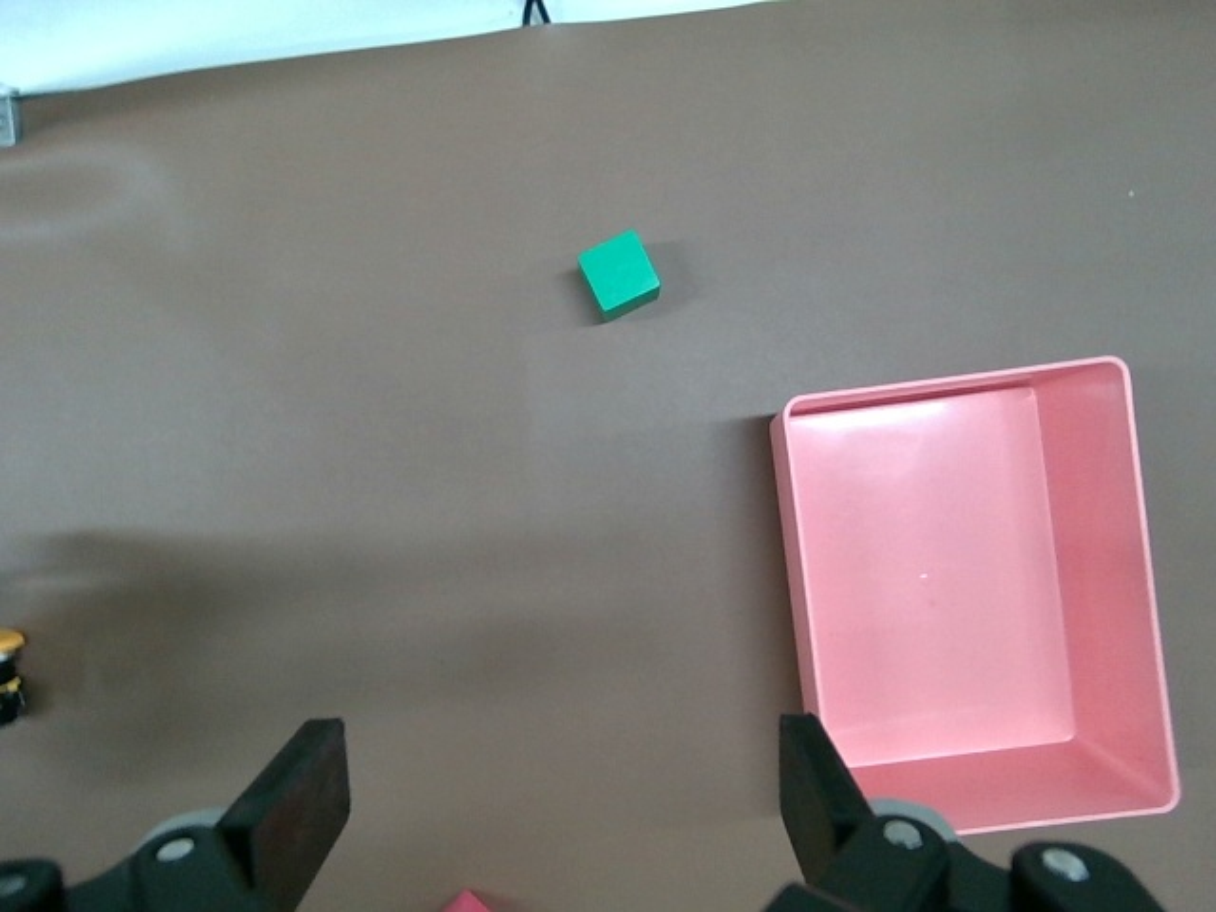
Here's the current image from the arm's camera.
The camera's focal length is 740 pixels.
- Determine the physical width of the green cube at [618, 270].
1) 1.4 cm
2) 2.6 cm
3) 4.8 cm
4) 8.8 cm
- 3
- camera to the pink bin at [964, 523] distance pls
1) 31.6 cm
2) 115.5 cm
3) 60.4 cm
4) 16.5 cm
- 3
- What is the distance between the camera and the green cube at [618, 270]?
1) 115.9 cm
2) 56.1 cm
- 2
